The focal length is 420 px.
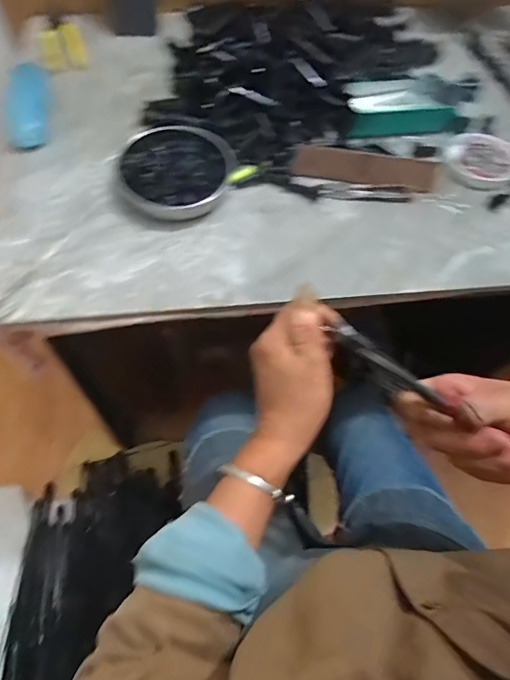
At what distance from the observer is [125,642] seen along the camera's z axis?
24.8 cm

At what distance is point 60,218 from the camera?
19.45 inches

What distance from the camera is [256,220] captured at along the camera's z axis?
1.713 ft

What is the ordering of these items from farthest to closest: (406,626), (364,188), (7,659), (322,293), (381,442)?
(7,659) > (381,442) > (364,188) > (322,293) > (406,626)

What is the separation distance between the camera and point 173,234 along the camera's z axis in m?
0.498

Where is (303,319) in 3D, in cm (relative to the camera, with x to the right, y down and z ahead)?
(3.5, -1.5, 31.6)

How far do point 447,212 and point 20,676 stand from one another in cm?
119.6

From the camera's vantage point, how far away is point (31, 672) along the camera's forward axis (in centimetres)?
83.2

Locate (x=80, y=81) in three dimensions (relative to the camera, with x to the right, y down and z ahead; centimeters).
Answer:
(-26.6, -39.1, 62.9)

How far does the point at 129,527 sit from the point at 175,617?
0.797 meters

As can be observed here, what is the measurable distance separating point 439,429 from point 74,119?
599 millimetres

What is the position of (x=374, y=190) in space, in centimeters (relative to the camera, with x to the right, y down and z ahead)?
(15.3, -19.3, 56.1)

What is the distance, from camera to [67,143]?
1.847 ft

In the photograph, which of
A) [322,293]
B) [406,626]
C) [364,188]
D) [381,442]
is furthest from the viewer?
[381,442]

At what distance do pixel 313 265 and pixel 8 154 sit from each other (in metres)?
0.440

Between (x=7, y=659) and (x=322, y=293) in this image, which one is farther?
(x=7, y=659)

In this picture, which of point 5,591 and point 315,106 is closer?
point 315,106

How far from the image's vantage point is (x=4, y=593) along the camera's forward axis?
94.6cm

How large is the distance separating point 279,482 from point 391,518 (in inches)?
12.07

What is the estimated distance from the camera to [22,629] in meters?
0.901

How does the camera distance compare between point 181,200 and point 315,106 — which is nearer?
point 181,200

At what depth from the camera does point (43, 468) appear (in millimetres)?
1101

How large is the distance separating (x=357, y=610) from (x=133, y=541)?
856mm
